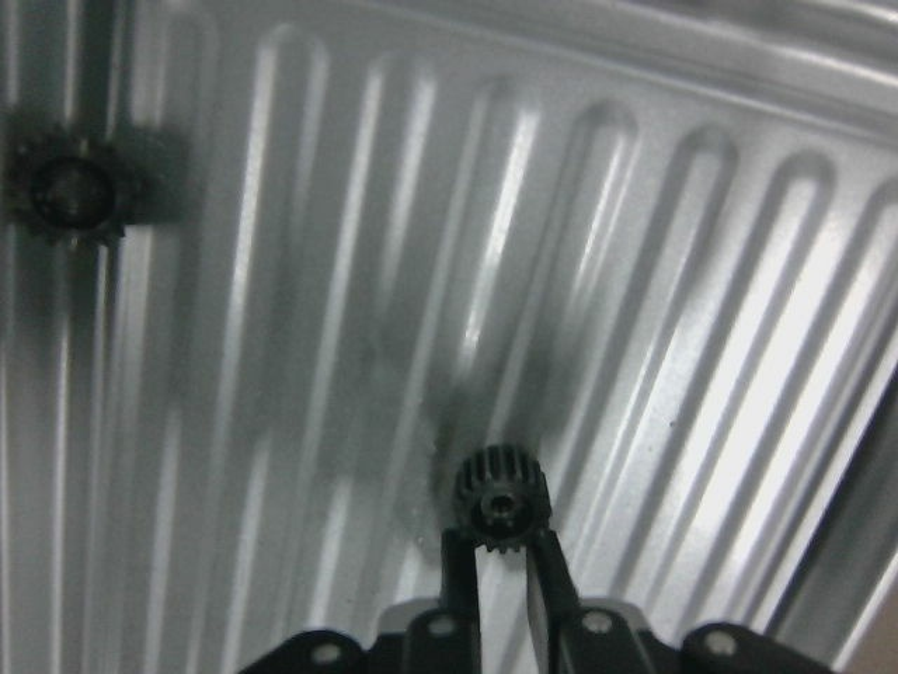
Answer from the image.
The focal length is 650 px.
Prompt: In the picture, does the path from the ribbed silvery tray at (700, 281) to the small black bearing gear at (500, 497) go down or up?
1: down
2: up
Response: 1

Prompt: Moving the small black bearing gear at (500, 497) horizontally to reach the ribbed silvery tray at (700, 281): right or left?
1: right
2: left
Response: 1

